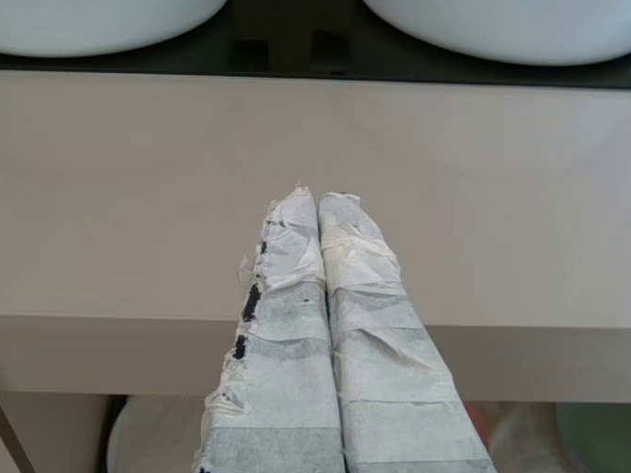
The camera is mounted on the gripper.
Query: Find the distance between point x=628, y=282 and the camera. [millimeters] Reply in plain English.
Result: 405 millimeters from the camera.
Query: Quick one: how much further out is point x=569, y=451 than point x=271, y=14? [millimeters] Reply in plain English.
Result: Roughly 123 millimeters.
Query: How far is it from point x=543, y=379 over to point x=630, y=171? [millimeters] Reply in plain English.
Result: It comes to 190 millimeters.
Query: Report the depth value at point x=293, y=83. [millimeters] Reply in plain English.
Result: About 548 millimeters.
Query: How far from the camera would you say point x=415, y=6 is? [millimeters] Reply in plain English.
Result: 598 millimeters.
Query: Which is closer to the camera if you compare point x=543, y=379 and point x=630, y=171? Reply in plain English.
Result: Point x=543, y=379 is closer.
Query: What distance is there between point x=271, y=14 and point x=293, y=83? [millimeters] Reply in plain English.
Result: 137 millimeters
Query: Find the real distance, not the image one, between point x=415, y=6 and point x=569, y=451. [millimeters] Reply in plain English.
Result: I get 556 millimeters.
